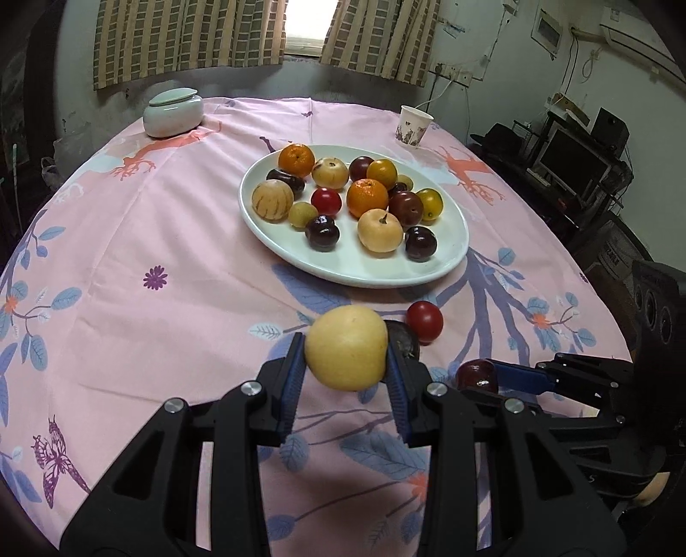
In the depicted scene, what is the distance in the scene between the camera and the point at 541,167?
3.824ft

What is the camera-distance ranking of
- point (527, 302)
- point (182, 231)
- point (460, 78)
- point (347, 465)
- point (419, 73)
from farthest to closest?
1. point (460, 78)
2. point (419, 73)
3. point (527, 302)
4. point (182, 231)
5. point (347, 465)

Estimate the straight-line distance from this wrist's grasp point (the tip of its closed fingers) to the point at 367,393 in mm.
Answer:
61

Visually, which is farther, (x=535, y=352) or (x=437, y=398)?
(x=535, y=352)

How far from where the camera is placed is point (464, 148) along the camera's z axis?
0.574m

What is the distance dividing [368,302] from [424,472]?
5.54 inches

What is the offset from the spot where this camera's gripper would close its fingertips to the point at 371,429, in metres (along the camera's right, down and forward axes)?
(0.018, 0.067, 0.017)

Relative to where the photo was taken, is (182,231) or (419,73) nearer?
(182,231)

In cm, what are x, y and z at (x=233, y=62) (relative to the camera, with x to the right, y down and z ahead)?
(-42.6, -81.9, 71.9)

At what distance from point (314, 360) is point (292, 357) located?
1.1 centimetres

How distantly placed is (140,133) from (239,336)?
0.549m

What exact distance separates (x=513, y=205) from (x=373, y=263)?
0.358m

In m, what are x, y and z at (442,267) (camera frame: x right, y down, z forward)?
(0.090, -0.005, 0.228)

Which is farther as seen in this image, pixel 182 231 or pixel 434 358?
pixel 182 231

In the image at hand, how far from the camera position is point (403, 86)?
1002mm

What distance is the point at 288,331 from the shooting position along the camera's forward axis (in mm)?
185

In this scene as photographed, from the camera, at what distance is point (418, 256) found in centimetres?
25.2

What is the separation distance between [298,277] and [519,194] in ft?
3.802

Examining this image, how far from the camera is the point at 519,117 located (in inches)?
44.27

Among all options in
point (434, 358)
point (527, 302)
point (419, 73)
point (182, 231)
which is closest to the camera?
point (434, 358)

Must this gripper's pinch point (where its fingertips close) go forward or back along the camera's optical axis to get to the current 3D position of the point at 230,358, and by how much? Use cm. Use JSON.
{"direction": "forward", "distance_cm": 3.1}

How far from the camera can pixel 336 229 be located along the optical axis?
237mm

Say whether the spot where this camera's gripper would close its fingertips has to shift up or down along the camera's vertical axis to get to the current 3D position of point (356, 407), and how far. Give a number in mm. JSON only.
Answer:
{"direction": "down", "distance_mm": 54}

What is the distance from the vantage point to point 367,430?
5.79 inches

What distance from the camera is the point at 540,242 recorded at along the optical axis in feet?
1.150

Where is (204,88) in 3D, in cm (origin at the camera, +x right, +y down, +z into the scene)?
(-61.5, -81.4, 84.0)

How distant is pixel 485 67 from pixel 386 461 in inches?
63.52
